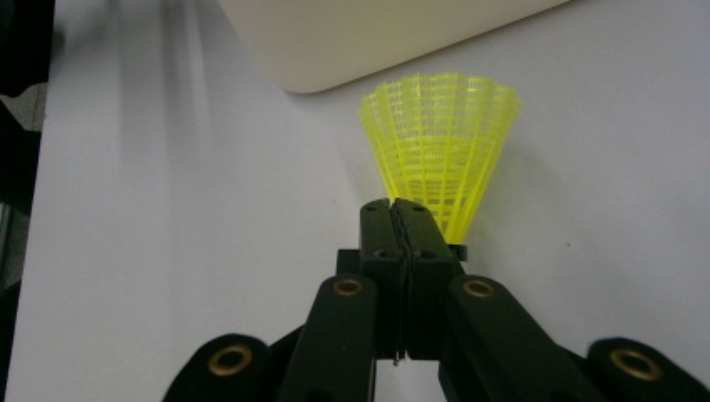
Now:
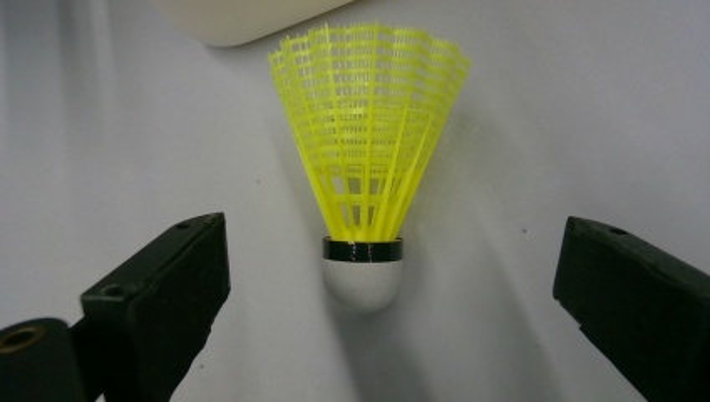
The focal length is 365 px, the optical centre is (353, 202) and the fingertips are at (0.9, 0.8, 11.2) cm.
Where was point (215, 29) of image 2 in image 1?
[302, 78]
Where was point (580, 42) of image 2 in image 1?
[606, 93]
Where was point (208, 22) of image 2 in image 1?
[298, 73]
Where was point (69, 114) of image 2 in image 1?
[170, 147]
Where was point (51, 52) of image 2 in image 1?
[156, 99]
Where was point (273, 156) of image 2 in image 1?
[346, 181]
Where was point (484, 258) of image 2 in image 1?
[535, 267]
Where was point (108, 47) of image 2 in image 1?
[204, 94]
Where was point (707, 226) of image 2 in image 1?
out of view
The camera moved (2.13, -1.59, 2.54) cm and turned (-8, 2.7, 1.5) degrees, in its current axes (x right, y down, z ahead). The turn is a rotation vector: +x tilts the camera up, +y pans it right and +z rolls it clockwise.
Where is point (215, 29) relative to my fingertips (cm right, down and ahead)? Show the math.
Match in image 1: (302, 78)
Lens distortion: small
Corrected for the turn = (302, 78) rotated by (8, -2.7, -1.5) degrees = (277, 18)
Disparity in x = 277 - 215 = 62 px
Pixels from centre = 277 - 353 = -76 px
Depth = (focal length · move right - pixels from centre · move ahead) / disparity = (365 · 2.13 - (-76) · 2.54) / 62 = (777.45 - (-193.04)) / 62 = 970.49 / 62 = 15.7 cm
Right of the camera = (x - centre x) · depth / focal length = (215 - 353) · 15.7 / 365 = -5.9 cm
Down from the camera = (y - centre y) · depth / focal length = (29 - 202) · 15.7 / 365 = -7.4 cm
From the fingertips = (right, down, depth) - fingertips = (-5.9, -7.4, 15.7) - (0.9, 0.8, 11.2) = (-6.8, -8.2, 4.5) cm
If I closed now, would that point be between the fingertips? no
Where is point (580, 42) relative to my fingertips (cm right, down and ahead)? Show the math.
Match in image 1: (606, 93)
Lens distortion: small, but there's too little parallax to triangulate reliably
Estimated depth ≈ 14.7 cm
Right of the camera = (x - centre x) · depth / focal length = (580 - 353) · 14.7 / 365 = 9.1 cm
Down from the camera = (y - centre y) · depth / focal length = (42 - 202) · 14.7 / 365 = -6.4 cm
From the fingertips = (right, down, depth) - fingertips = (9.1, -6.4, 14.7) - (0.9, 0.8, 11.2) = (8.2, -7.2, 3.5) cm
If I closed now, would that point be between the fingertips? no
